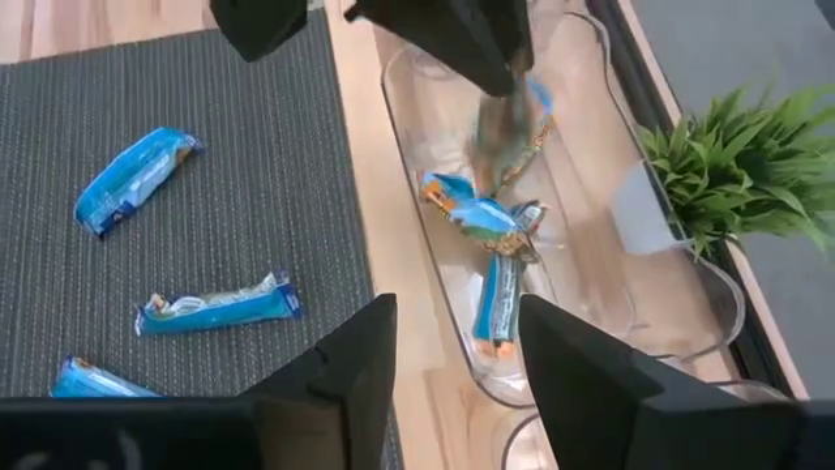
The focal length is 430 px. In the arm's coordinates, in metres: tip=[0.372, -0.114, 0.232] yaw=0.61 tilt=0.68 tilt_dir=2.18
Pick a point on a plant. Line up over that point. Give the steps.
Plant: at (744, 161)
Going straight down, the gripper lands at: (432, 356)
Error right in the image ~ 0.185 m
Error up in the image ~ 0.106 m
Image right, in the arm's axes = (cos(yaw), sin(yaw)) = (cos(0.61), sin(0.61)) = (0.820, 0.573)
Image up, in the arm's axes = (-sin(yaw), cos(yaw)) = (-0.573, 0.820)
Move = error right * image right + error up * image up = 0.185 * (0.820, 0.573) + 0.106 * (-0.573, 0.820) = (0.091, 0.193) m
Target = tip + move = (0.372, -0.114) + (0.091, 0.193) = (0.463, 0.079) m
Distance to move = sqrt(0.091**2 + 0.193**2) = 0.213 m
Lined up to begin with (within 0.02 m)? 0.213 >= 0.02, so no
